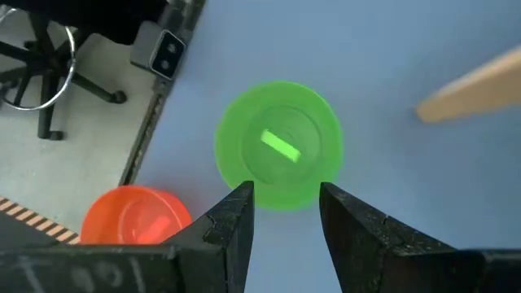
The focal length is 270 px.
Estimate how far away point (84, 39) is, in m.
1.19
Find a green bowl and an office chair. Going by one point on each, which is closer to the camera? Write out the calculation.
Green bowl: pixel (279, 184), depth ≈ 27.3 cm
Office chair: pixel (49, 73), depth ≈ 113.8 cm
Depths: 27.3 < 113.8
Closer: green bowl
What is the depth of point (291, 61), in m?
0.29
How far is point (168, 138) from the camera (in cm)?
31.3
